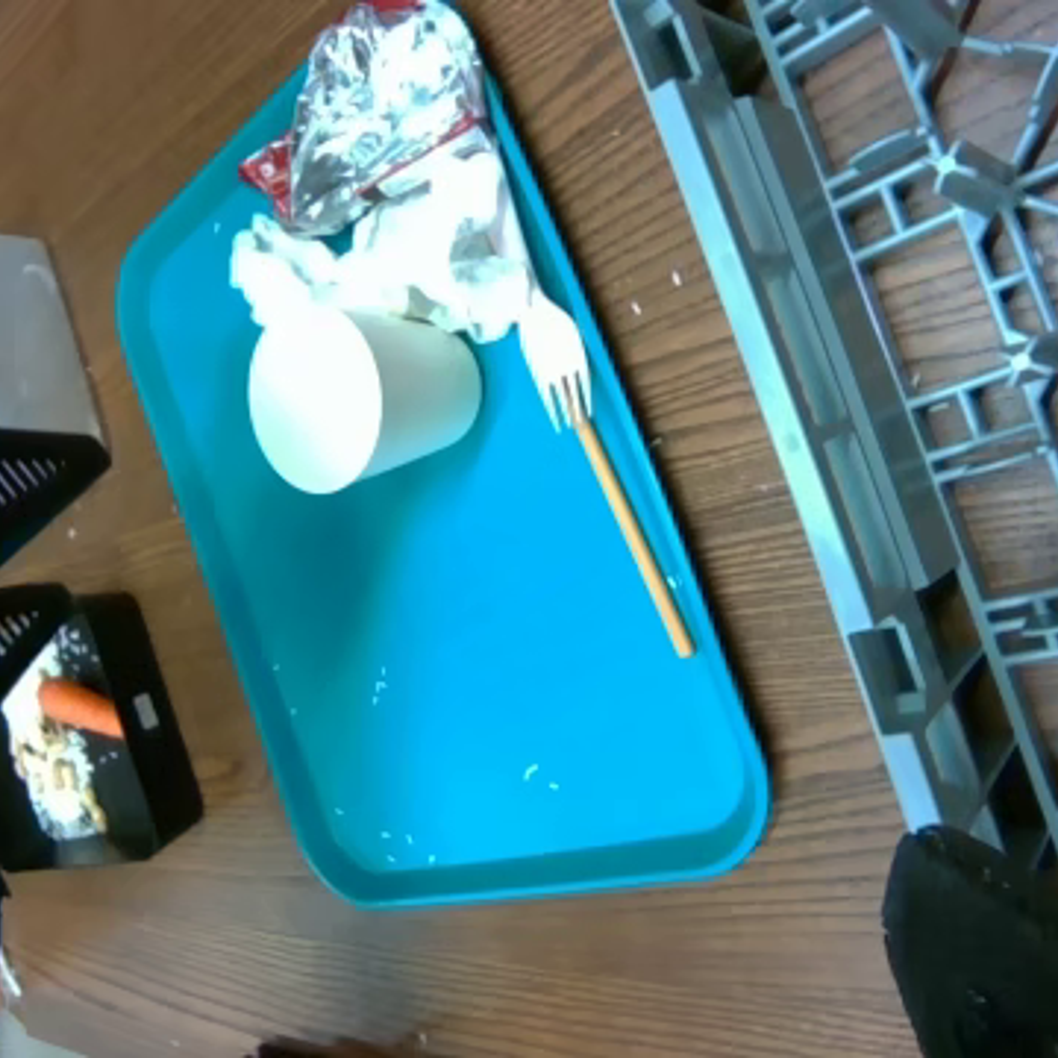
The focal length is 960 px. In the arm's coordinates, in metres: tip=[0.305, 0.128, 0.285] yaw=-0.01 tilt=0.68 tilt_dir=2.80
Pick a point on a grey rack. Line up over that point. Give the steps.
Grey rack: pixel (891, 542)
Where the gripper would land: (968, 485)
Gap right in the image ≈ -0.009 m
Gap up in the image ≈ -0.009 m
Image right, in the arm's axes = (cos(yaw), sin(yaw)) = (cos(-0.01), sin(-0.01)) = (1.000, -0.010)
Image up, in the arm's axes = (-sin(yaw), cos(yaw)) = (0.010, 1.000)
Move = gap right * image right + gap up * image up = -0.009 * (1.000, -0.010) + (-0.009) * (0.010, 1.000) = (-0.009, -0.009) m
Goal = tip + move = (0.305, 0.128) + (-0.009, -0.009) = (0.296, 0.119) m
Distance to move = sqrt((-0.009)^2 + (-0.009)^2) = 0.013 m
Lined up already (within 0.02 m)? 0.013 < 0.02, so yes
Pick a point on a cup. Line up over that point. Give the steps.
Cup: pixel (362, 377)
Where the gripper would land: (968, 485)
Gap right in the image ≈ -0.199 m
Gap up in the image ≈ 0.029 m
Image right, in the arm's axes = (cos(yaw), sin(yaw)) = (cos(-0.01), sin(-0.01)) = (1.000, -0.010)
Image up, in the arm's axes = (-sin(yaw), cos(yaw)) = (0.010, 1.000)
Move = gap right * image right + gap up * image up = -0.199 * (1.000, -0.010) + 0.029 * (0.010, 1.000) = (-0.199, 0.031) m
Goal = tip + move = (0.305, 0.128) + (-0.199, 0.031) = (0.106, 0.159) m
Distance to move = sqrt((-0.199)^2 + 0.031^2) = 0.201 m
Lined up already (within 0.02 m)? 0.201 >= 0.02, so no
